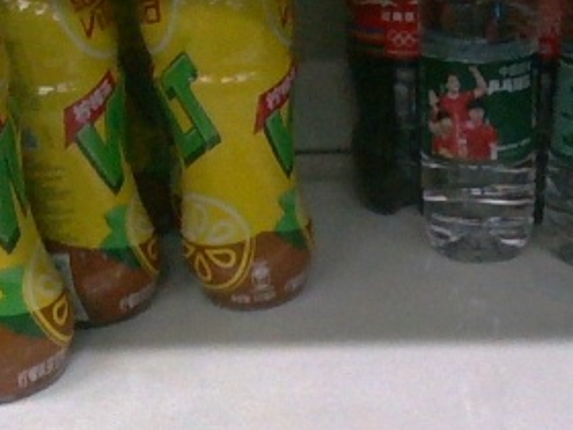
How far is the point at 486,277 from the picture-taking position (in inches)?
17.49

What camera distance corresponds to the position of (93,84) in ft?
1.289

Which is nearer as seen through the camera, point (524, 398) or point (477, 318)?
point (524, 398)

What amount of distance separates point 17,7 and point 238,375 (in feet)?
0.578

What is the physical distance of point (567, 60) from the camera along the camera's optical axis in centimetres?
41.6

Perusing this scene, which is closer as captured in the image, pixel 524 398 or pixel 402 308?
pixel 524 398

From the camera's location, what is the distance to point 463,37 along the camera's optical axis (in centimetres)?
41.6

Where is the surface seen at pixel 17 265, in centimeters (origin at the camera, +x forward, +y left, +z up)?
(36.5, 10.8, -2.2)

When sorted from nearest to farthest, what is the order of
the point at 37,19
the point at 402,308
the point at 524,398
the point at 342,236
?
the point at 524,398, the point at 37,19, the point at 402,308, the point at 342,236

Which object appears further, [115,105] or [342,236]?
[342,236]

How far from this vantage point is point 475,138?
43.0 centimetres

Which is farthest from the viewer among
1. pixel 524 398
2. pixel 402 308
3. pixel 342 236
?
pixel 342 236

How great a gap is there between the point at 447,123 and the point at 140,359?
0.639 feet

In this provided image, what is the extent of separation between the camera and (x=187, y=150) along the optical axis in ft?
1.329

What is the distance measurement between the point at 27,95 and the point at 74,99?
0.73 inches

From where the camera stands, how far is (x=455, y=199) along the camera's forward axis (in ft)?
1.480

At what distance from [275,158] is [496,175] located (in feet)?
0.393

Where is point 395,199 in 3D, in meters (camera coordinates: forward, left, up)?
(0.528, -0.070, 0.010)

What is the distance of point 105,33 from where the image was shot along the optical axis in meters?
0.395

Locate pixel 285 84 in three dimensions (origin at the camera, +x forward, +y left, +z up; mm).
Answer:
(397, -1, 59)

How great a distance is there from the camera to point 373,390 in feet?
1.175

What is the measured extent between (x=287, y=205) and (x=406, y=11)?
13.4 cm

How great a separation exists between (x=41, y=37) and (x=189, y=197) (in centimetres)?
9.2
